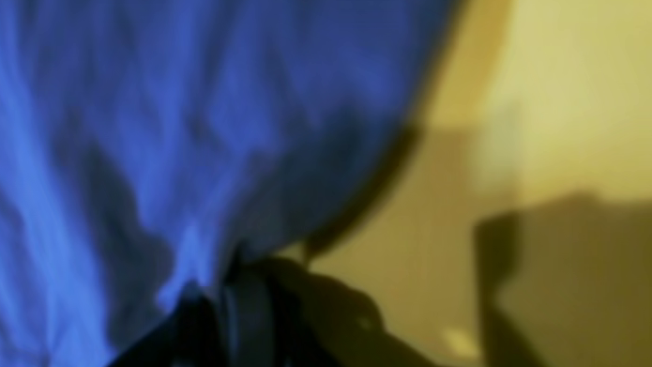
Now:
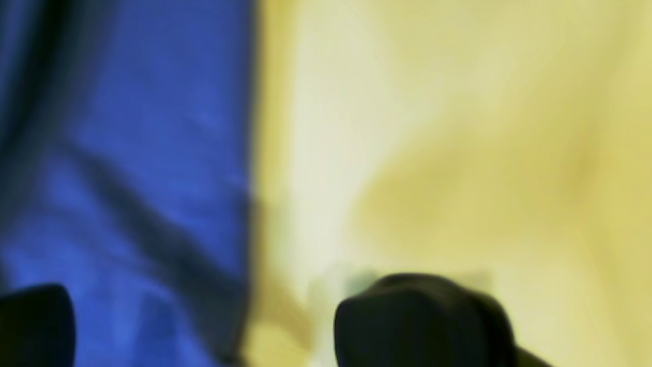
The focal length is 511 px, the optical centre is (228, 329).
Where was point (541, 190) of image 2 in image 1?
out of view
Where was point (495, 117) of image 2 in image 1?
out of view
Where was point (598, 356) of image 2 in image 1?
out of view
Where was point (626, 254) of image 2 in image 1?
out of view
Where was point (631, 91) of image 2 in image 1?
out of view
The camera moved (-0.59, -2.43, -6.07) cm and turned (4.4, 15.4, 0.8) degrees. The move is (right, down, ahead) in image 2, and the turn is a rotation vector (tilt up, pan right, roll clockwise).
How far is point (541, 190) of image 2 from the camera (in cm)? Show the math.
Same point in image 1: out of view, so can't triangulate
Depth by eye: about 14.3 cm
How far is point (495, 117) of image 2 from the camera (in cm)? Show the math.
Same point in image 1: out of view, so can't triangulate
Depth by eye: about 14.4 cm
